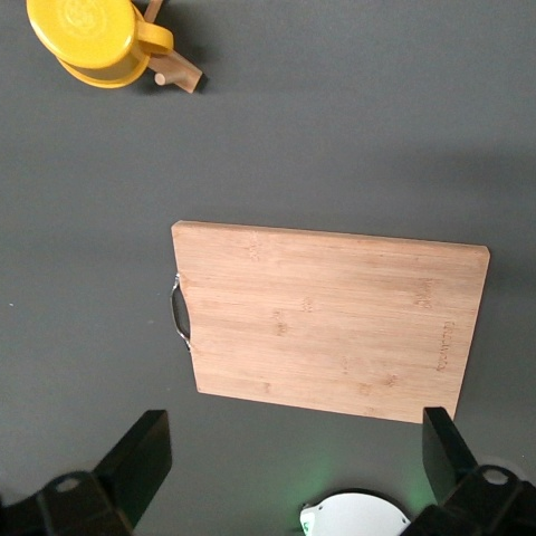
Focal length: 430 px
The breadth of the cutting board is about 12.7 inches.
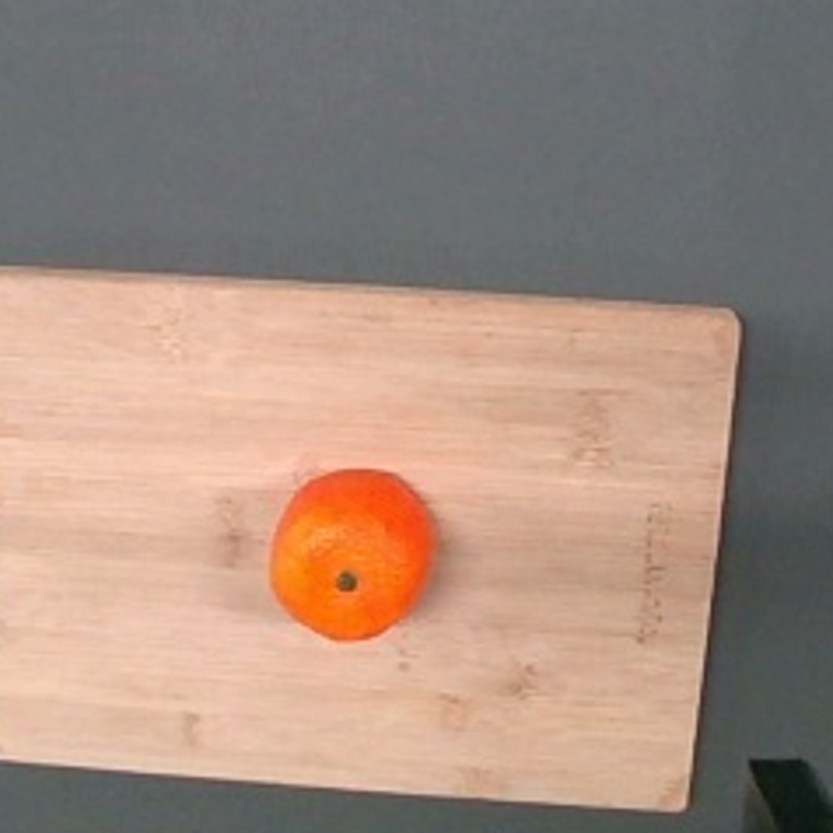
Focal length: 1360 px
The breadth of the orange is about 2.4 inches.
